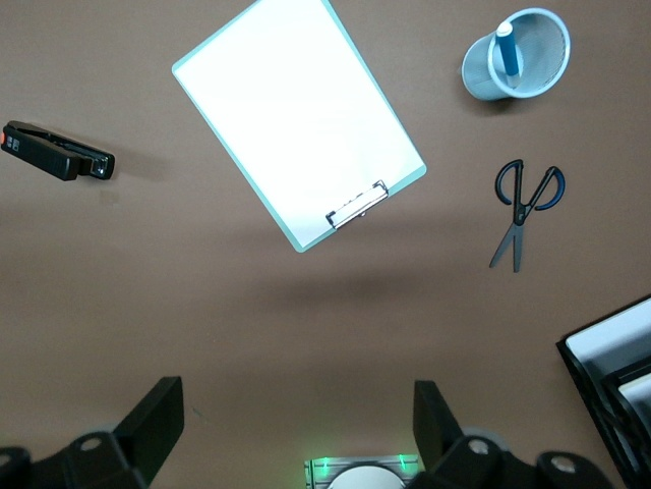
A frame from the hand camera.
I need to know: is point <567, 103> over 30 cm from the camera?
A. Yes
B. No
A
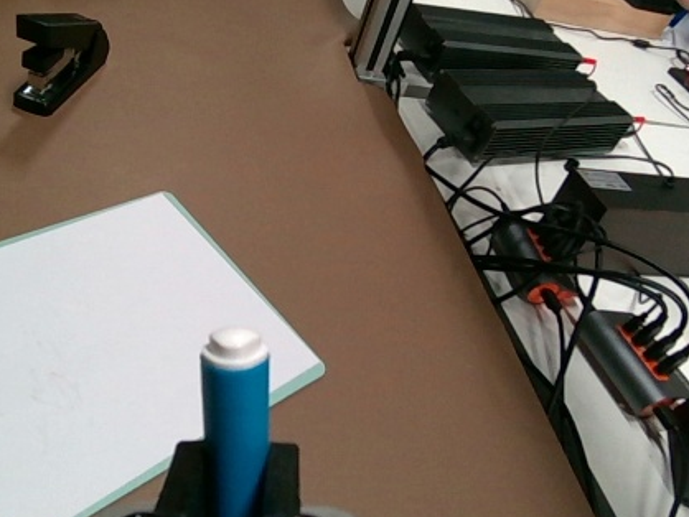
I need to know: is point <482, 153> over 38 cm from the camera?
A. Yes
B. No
A
